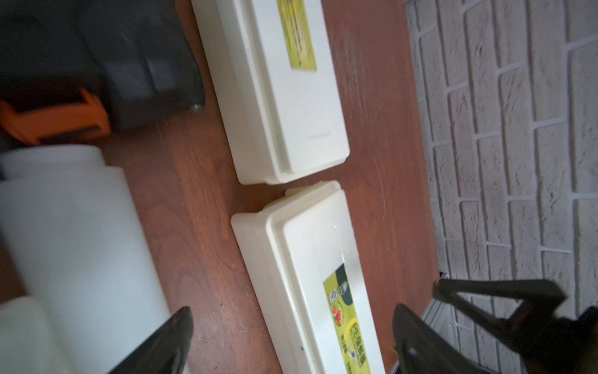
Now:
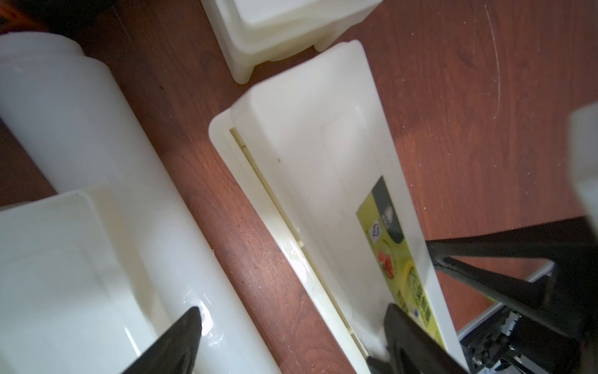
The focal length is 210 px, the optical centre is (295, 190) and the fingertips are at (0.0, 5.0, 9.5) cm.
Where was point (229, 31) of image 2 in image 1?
[275, 170]
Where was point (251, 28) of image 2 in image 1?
[293, 173]
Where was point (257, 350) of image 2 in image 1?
out of view
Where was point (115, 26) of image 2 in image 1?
[153, 131]
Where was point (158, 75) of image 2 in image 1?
[179, 170]
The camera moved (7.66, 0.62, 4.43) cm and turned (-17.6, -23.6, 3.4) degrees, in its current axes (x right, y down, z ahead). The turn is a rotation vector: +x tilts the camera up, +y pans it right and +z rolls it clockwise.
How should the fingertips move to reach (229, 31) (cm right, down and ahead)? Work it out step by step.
In image 1: (275, 170)
Lens distortion: small
With the camera's turn undone = (275, 170) rotated by (17.6, 23.6, -3.4) degrees = (363, 96)
Shift in x = 363 - 229 = 134 px
Pixels from centre = 363 - 295 = 68 px
Depth = (focal length * move right - pixels from centre * move ahead) / shift = (210 * 7.66 - 68 * 4.43) / 134 = (1608.6 - 301.24) / 134 = 1307.36 / 134 = 9.8 cm
Right of the camera ~ -3.1 cm
Down from the camera ~ -7.0 cm
From the fingertips = (right, down, depth) - fingertips = (-3.1, -7.0, 9.8) - (0.0, 5.0, 9.5) = (-3.1, -12.0, 0.3) cm
Would the fingertips close on that exact spot? no
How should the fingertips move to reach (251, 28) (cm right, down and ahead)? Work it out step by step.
In image 1: (293, 173)
Lens distortion: small
With the camera's turn undone = (293, 173) rotated by (17.6, 23.6, -3.4) degrees = (385, 96)
Shift in x = 385 - 251 = 134 px
Pixels from centre = 385 - 295 = 90 px
Depth = (focal length * move right - pixels from centre * move ahead) / shift = (210 * 7.66 - 90 * 4.43) / 134 = (1608.6 - 398.7) / 134 = 1209.9 / 134 = 9.0 cm
Right of the camera ~ -1.9 cm
Down from the camera ~ -6.5 cm
From the fingertips = (right, down, depth) - fingertips = (-1.9, -6.5, 9.0) - (0.0, 5.0, 9.5) = (-1.9, -11.5, -0.5) cm
Would the fingertips close on that exact spot? no
